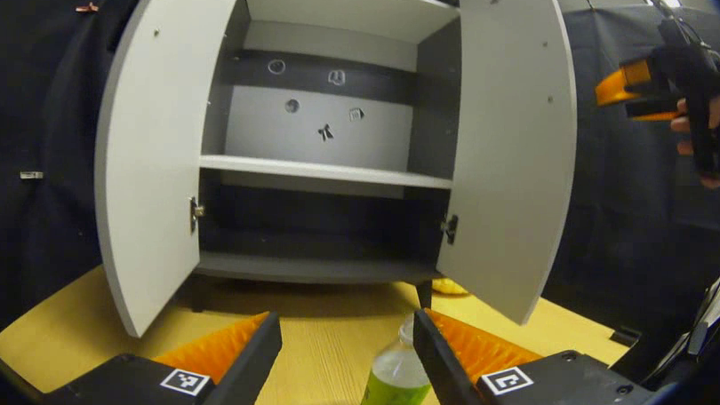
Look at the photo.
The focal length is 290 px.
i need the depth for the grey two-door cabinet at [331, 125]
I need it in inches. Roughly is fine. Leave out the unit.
28
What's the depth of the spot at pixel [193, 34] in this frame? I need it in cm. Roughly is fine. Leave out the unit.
25
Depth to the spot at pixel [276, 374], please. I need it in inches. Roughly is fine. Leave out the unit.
13
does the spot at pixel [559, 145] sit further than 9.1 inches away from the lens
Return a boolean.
true
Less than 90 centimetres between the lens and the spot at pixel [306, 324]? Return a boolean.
true
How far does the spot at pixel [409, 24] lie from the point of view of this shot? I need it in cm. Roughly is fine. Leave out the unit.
59
